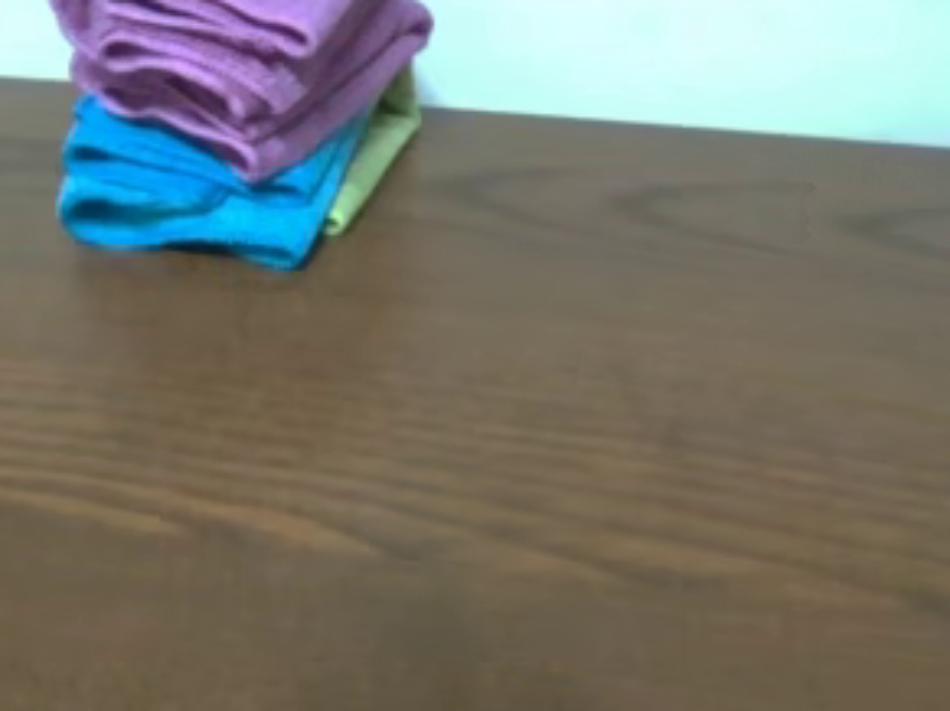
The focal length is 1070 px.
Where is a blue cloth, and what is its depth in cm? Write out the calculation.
Pixel: (155, 197)
Edges: (68, 174), (335, 193)
Apparent size = sqrt((335 - 68)^2 + (193 - 174)^2) = 268 px
Real size: about 11.5 cm
Depth = focal length * real size / apparent size = 1070 * 11.5 / 268 = 45.9 cm
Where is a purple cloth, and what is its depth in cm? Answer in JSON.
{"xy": [243, 21], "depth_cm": 40.4}
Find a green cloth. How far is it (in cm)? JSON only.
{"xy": [364, 171], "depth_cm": 51.2}
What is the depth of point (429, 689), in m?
0.29
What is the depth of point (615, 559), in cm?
33.2
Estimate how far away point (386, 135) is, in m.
0.54
